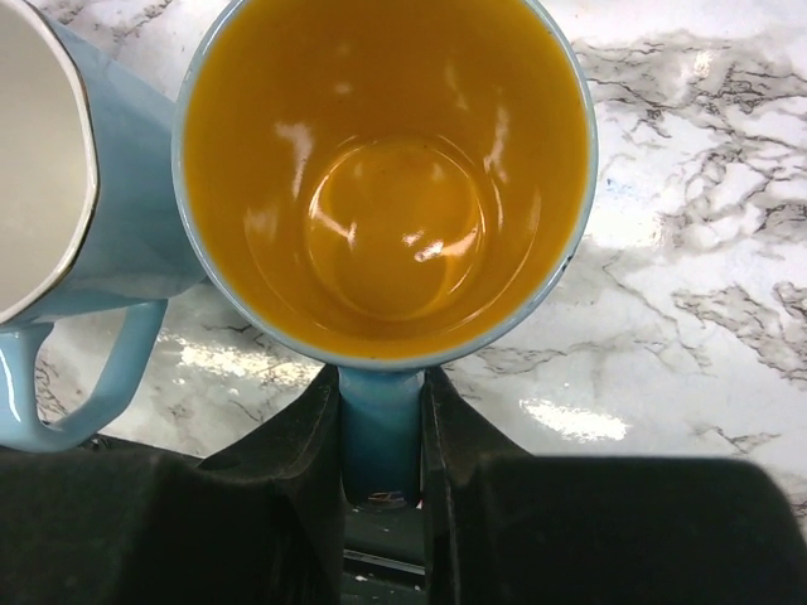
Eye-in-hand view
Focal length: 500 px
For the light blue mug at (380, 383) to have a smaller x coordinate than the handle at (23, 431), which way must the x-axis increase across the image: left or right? left
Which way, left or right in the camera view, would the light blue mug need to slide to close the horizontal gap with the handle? left
